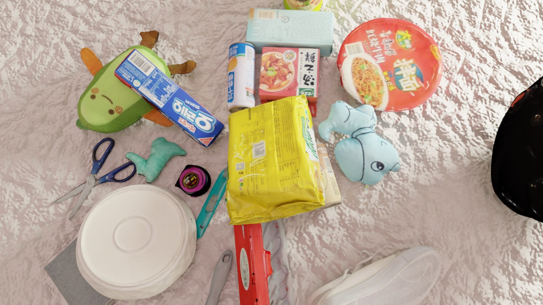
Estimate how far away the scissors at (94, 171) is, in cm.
74.5
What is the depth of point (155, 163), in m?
0.723
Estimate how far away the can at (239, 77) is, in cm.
75.9
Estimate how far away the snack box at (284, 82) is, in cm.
75.8
